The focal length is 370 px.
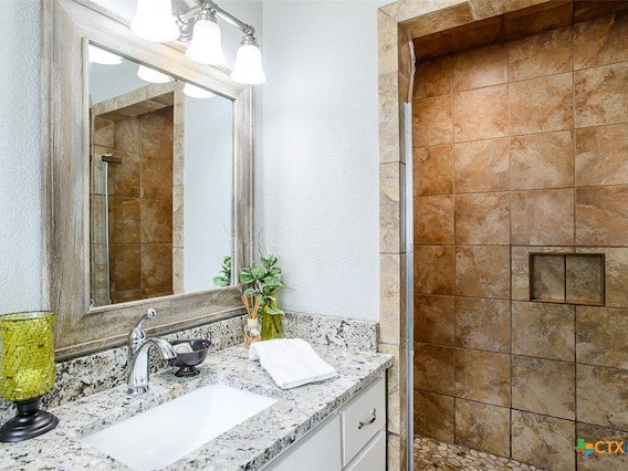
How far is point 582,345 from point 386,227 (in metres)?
1.44

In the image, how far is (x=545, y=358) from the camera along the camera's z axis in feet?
6.73

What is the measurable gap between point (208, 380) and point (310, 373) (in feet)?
1.07

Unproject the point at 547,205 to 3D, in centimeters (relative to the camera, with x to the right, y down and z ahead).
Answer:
(128, -17, 205)

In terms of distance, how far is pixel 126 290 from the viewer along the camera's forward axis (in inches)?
45.3

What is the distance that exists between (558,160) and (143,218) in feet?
6.83

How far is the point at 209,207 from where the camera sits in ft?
4.74

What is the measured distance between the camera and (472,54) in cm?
226

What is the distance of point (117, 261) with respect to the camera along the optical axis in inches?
44.9

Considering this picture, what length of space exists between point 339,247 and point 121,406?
2.86ft

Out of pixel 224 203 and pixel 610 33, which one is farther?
pixel 610 33

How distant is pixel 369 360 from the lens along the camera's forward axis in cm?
128

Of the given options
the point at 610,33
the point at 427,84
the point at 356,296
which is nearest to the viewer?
the point at 356,296

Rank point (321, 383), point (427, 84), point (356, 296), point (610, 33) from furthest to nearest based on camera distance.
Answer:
point (427, 84) > point (610, 33) > point (356, 296) > point (321, 383)

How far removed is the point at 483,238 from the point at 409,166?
3.59 ft

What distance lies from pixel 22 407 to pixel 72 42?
91 cm

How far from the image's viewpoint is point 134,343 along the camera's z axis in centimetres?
106

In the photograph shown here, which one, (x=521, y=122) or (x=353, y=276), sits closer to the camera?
(x=353, y=276)

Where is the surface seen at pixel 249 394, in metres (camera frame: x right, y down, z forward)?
(-0.19, 0.48, 1.12)

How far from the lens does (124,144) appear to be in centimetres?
117

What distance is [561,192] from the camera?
6.63ft

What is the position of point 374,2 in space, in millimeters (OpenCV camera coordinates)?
(223, -862, 1385)
